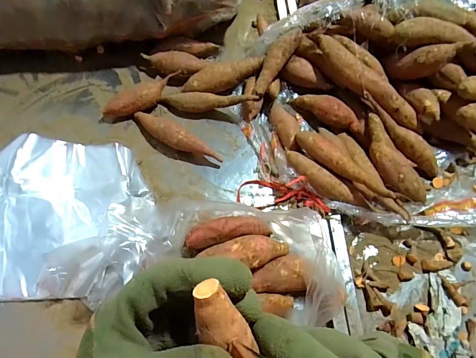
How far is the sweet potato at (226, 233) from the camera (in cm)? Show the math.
Edge pixels: (183, 245), (269, 225)
Physical span ≈ 13.6 cm
Apparent span = √((269 − 183)² + (245 − 225)²) = 88 px
Focal length ≈ 330 px
Depth = focal length × physical span / apparent span = 330 × 13.6 / 88 = 51.0 cm
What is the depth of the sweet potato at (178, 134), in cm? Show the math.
Edge pixels: (135, 112), (222, 162)
Physical span ≈ 17.9 cm
Apparent span = √((222 − 135)² + (162 − 112)²) = 100 px
Depth = focal length × physical span / apparent span = 330 × 17.9 / 100 = 59.1 cm
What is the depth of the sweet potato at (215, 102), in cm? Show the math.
Edge pixels: (160, 100), (257, 99)
Physical span ≈ 18.2 cm
Apparent span = √((257 − 160)² + (100 − 99)²) = 97 px
Depth = focal length × physical span / apparent span = 330 × 18.2 / 97 = 61.9 cm
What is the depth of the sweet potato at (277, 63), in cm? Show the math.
Edge pixels: (300, 28), (253, 93)
Physical span ≈ 14.8 cm
Apparent span = √((300 − 253)² + (93 − 28)²) = 80 px
Depth = focal length × physical span / apparent span = 330 × 14.8 / 80 = 61.0 cm
